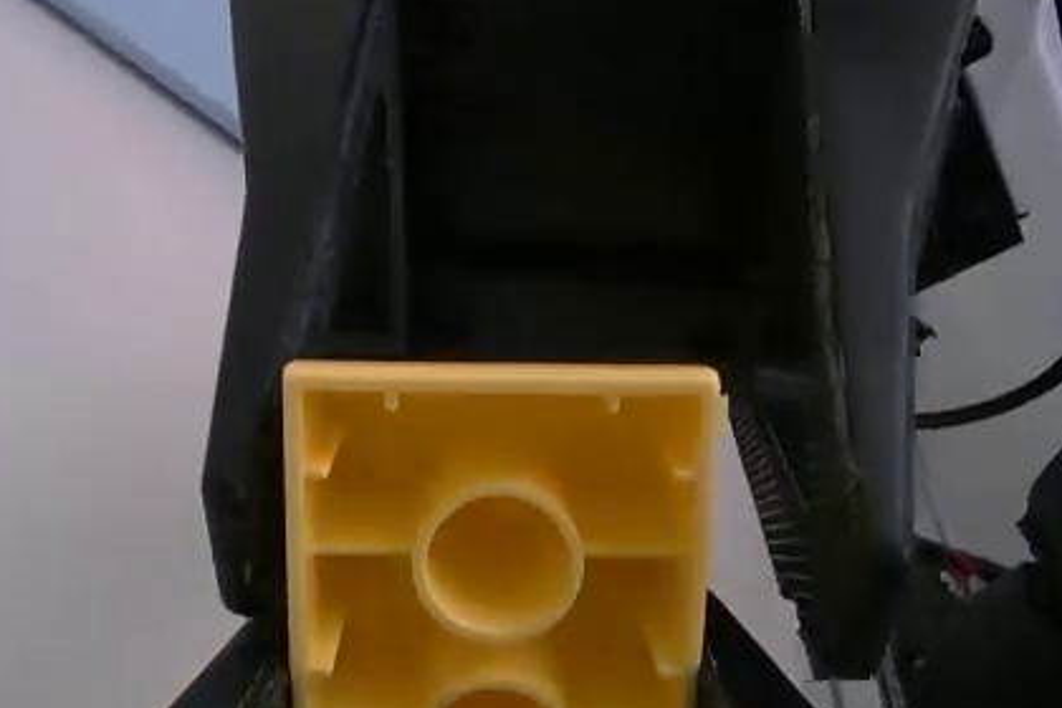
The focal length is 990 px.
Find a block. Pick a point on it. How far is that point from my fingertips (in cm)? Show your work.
Where the fingertips would meet: at (481, 643), depth: about 9.5 cm
Block: at (496, 522), depth: about 8.0 cm
Forward = object depth - fingertip depth = 8.0 - 9.5 = -1.5 cm
Right of the fingertips: about 0.1 cm
Down from the fingertips: about -1.5 cm
Distance = sqrt(forward^2 + right^2 + down^2) = sqrt((-1.5)^2 + 0.1^2 + (-1.5)^2) = 2.1 cm
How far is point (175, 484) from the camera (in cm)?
32.8
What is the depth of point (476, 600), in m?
0.08
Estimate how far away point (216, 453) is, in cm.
8.1
